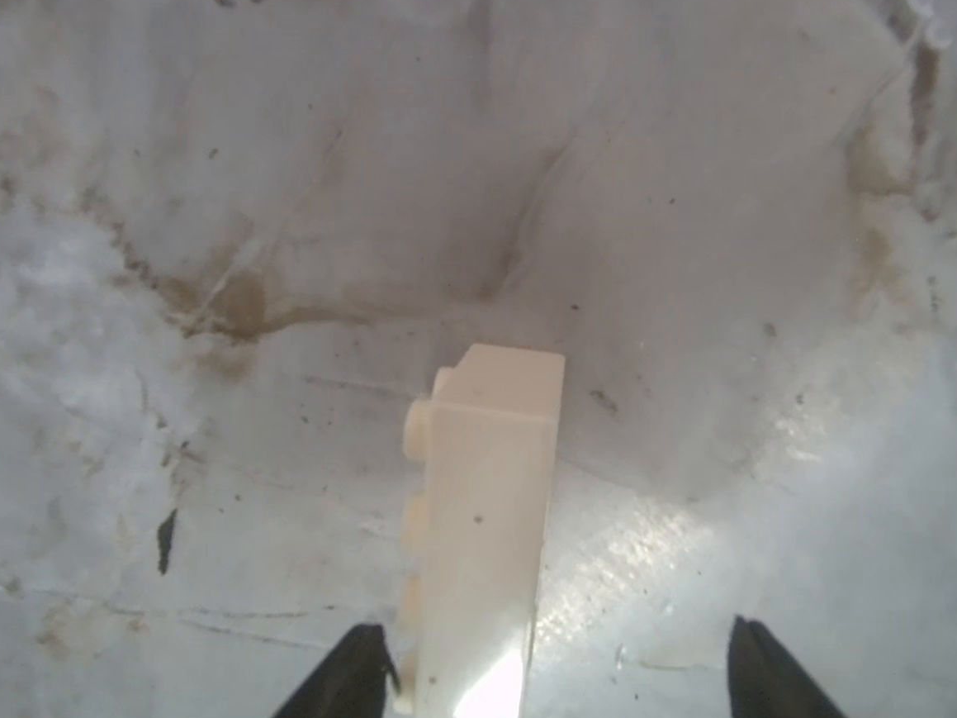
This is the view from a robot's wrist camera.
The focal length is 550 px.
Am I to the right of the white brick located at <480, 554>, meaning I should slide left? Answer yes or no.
yes
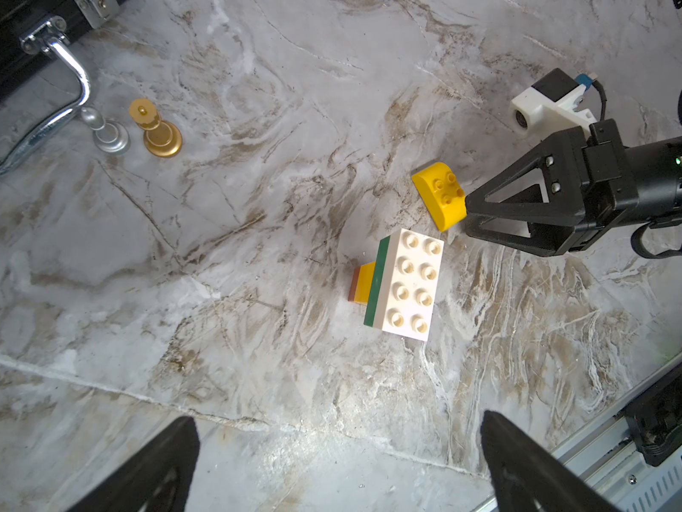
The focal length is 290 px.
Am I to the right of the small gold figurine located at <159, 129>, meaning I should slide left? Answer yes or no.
yes
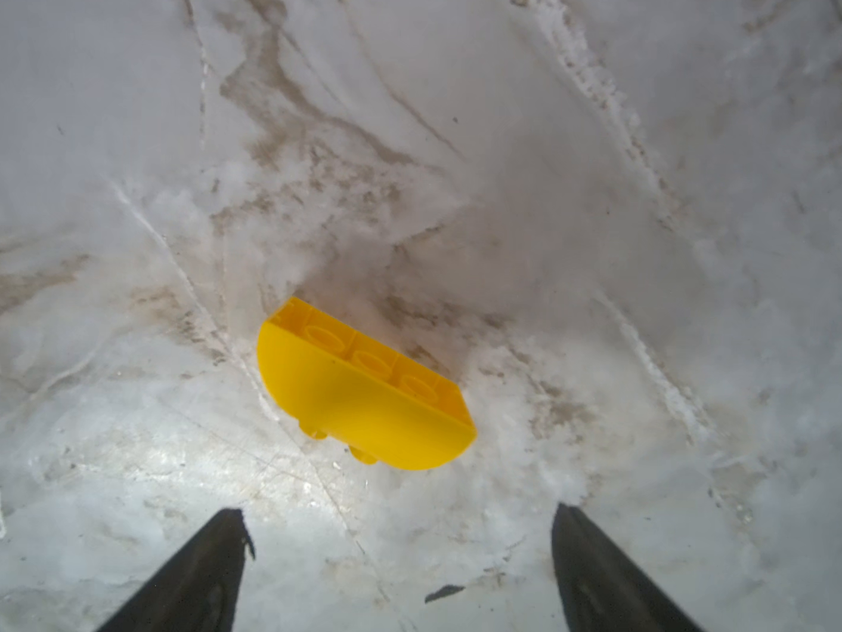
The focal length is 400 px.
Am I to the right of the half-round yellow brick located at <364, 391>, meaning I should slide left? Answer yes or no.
yes
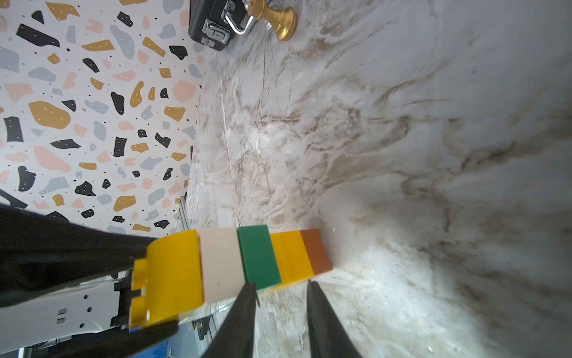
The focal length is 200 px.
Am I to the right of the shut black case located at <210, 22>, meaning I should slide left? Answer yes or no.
yes
